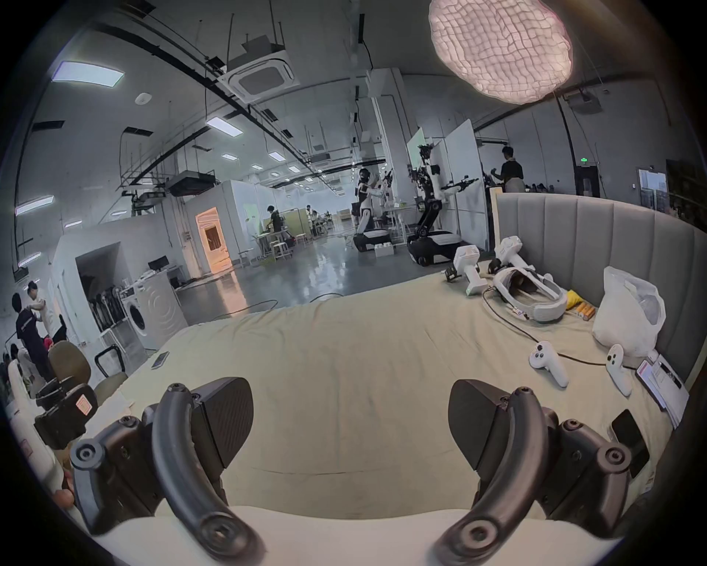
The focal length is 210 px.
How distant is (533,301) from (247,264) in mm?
6601

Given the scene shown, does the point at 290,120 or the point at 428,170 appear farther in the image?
the point at 290,120

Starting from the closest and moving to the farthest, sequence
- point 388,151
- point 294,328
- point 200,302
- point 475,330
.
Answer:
point 475,330 → point 294,328 → point 200,302 → point 388,151

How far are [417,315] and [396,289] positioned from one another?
0.839ft

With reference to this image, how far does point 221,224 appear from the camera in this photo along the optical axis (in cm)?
599.8

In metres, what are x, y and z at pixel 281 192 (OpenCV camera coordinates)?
(-2.474, -3.110, 6.472)

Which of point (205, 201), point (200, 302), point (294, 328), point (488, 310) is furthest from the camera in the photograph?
point (205, 201)

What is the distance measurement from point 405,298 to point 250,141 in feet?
23.998

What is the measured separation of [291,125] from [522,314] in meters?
7.837

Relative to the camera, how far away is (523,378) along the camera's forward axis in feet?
1.082

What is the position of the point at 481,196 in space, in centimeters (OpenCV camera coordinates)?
(159.9, -109.4, 216.8)

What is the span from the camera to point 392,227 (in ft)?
13.391

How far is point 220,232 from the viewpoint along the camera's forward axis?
622.7 cm

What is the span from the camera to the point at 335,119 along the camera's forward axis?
18.734 ft

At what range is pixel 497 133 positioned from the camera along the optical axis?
5194 mm

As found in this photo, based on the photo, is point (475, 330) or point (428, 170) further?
point (428, 170)

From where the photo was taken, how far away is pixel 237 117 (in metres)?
3.342

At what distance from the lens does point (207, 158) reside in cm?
497.9

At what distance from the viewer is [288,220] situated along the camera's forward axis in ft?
20.859

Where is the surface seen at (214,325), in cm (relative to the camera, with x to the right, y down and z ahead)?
(-76.4, 23.1, 96.7)

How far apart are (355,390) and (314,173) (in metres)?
7.106

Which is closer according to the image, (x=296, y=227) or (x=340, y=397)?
(x=340, y=397)

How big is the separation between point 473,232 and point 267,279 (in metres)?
3.617
